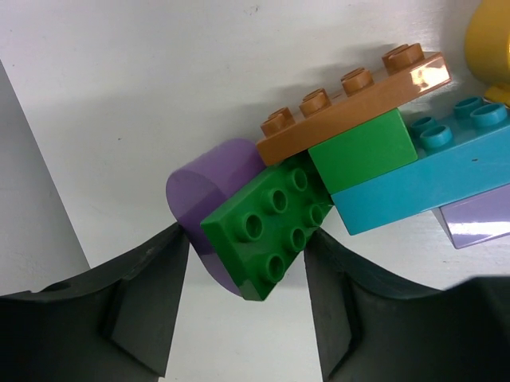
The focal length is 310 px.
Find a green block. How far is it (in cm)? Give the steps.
Position in the image: (259, 230)
Endpoints: (243, 187), (297, 252)
Size in the image = sqrt((297 - 243)**2 + (252 - 187)**2) = 85 px
Real size ~ 2.9 cm
Depth = focal length * real size / size in the image = 310 * 2.9 / 85 = 10.6 cm
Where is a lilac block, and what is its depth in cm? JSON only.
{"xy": [476, 219], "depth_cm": 10.4}
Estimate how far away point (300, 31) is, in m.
0.12
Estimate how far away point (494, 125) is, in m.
0.09
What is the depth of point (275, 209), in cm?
10.3
